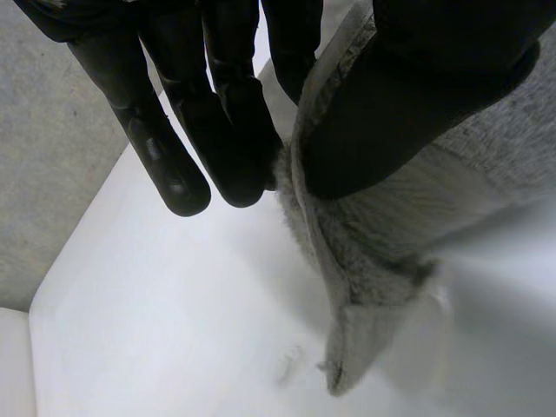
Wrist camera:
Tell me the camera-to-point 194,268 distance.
32.9 cm

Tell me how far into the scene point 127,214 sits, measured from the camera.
49.9 cm

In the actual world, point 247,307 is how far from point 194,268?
9.2 cm

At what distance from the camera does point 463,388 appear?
15.4 cm

